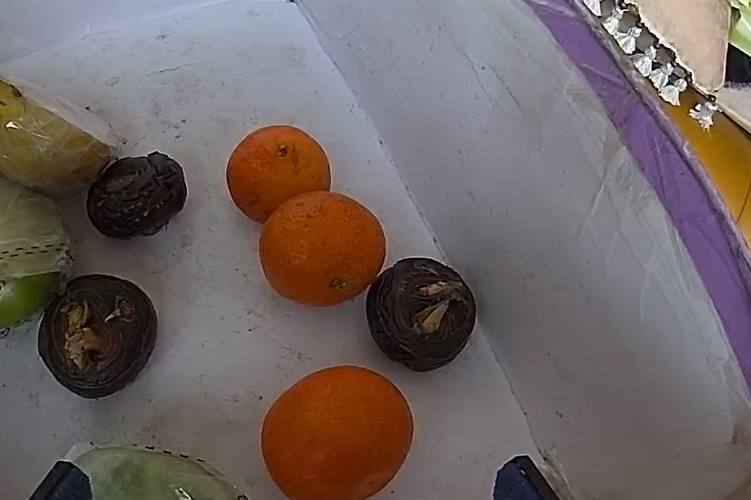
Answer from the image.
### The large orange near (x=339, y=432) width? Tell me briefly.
Roughly 0.043 meters.

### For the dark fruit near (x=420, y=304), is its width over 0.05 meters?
no

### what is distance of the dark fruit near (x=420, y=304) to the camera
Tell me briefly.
It's about 0.180 meters away.

